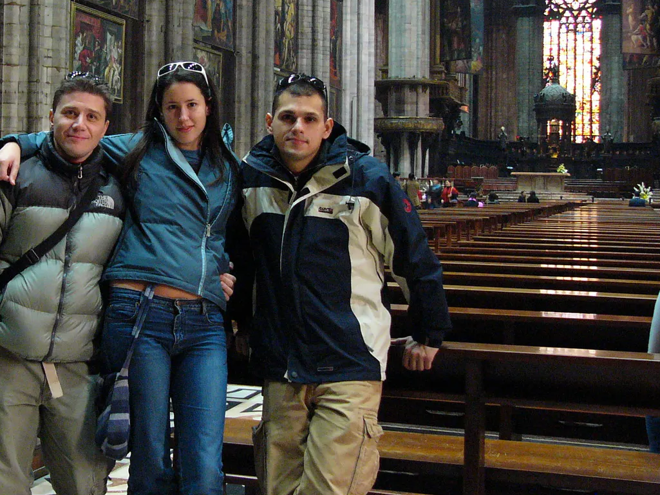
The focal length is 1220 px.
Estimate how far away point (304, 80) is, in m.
3.343
